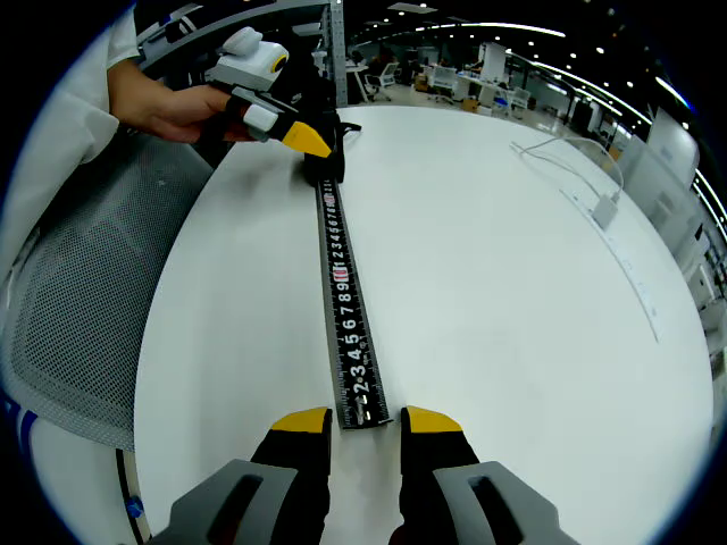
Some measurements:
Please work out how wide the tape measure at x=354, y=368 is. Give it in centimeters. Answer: 2.6
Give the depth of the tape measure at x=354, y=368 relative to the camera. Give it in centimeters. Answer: 13.3
